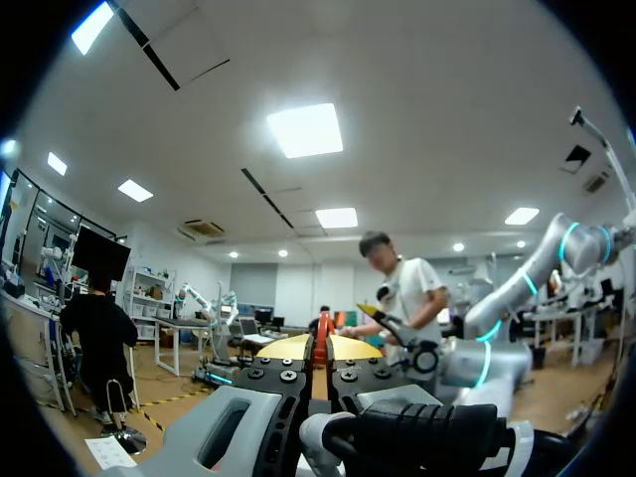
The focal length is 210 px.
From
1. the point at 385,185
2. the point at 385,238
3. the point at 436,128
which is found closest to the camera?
the point at 385,238

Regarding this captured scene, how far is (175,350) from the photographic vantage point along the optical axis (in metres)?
2.061

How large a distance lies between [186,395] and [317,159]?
9.944ft

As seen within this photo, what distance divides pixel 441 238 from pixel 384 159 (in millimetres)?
2708

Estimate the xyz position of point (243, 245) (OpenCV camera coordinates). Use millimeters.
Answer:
(-1776, 4, 4529)

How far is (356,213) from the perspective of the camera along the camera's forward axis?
327.1cm

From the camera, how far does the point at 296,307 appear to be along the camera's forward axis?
5209 mm

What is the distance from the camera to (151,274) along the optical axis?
3.264m

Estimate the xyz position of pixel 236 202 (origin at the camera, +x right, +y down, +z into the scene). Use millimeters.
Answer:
(-1311, -659, 2953)

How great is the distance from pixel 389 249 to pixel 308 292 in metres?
4.250

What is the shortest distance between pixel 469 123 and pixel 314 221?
2.771m

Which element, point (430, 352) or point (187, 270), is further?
point (187, 270)

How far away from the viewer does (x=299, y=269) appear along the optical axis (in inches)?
215.48

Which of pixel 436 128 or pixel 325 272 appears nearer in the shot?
pixel 436 128

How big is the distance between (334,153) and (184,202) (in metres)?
2.528

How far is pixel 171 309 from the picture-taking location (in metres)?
3.732

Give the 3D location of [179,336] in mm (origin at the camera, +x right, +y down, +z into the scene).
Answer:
(-3503, 2216, 3923)

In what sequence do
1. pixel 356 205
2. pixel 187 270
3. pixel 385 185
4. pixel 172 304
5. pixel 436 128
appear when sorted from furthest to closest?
pixel 187 270 → pixel 172 304 → pixel 356 205 → pixel 385 185 → pixel 436 128

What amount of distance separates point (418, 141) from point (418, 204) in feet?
4.268

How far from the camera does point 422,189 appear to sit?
253.0cm

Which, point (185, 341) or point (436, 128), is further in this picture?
point (185, 341)

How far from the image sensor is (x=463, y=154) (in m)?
1.798

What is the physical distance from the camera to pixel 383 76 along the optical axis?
114.0 centimetres
